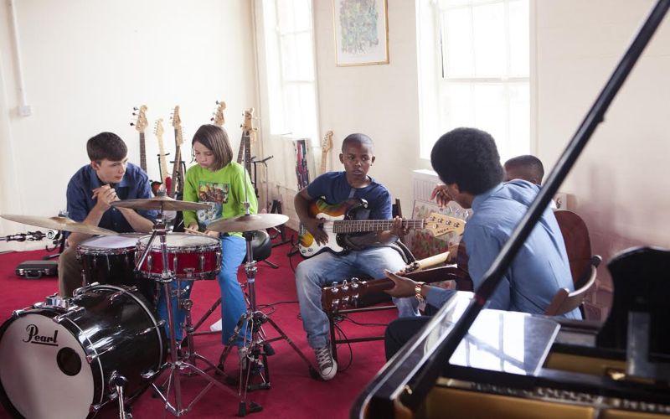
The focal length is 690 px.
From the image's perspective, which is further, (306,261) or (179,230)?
(179,230)

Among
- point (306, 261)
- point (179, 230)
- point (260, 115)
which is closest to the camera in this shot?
point (306, 261)

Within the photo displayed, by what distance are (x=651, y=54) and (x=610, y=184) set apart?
2.04ft

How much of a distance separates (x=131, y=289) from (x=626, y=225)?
91.3 inches

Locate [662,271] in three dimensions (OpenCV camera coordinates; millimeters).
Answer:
(660, 126, 1397)

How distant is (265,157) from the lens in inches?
286

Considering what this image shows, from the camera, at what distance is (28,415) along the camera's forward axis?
3.15 meters

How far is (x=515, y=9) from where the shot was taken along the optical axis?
3957 mm

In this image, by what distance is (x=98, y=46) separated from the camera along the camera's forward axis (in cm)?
664

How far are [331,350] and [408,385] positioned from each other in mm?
2125

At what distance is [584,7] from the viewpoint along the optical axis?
3281 mm

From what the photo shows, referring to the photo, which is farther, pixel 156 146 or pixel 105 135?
pixel 156 146

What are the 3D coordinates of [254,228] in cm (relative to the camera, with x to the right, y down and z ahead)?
(-36, 8, 313)

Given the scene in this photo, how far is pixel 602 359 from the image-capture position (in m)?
1.60

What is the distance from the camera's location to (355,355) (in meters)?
3.77

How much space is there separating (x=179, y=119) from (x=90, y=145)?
2.56 meters

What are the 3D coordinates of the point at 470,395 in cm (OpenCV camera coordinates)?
(30, 41, 153)

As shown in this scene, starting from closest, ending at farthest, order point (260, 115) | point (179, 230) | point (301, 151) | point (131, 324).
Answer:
point (131, 324) < point (179, 230) < point (301, 151) < point (260, 115)

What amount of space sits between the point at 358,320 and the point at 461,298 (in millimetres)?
2233

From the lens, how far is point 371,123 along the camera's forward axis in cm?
522

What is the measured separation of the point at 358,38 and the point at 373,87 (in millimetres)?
420

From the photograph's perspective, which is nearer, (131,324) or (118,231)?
(131,324)

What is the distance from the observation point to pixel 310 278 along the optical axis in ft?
11.9
